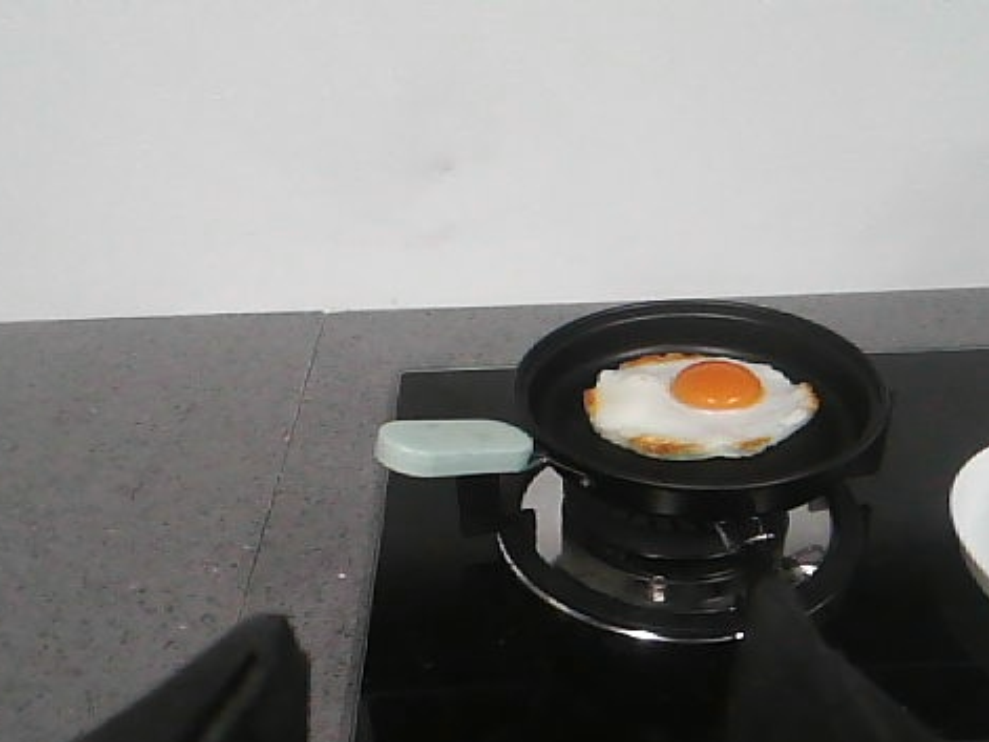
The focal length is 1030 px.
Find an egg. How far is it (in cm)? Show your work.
Pixel: (662, 404)
Opposite edges: (586, 406), (817, 406)
Span in the image = 817 - 586 = 231 px
Actual span: about 10.5 cm
Depth = focal length * actual span / span in the image = 1030 * 10.5 / 231 = 46.8 cm
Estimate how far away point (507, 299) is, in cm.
74.8
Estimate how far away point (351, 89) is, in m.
0.657
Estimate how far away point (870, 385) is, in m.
0.462
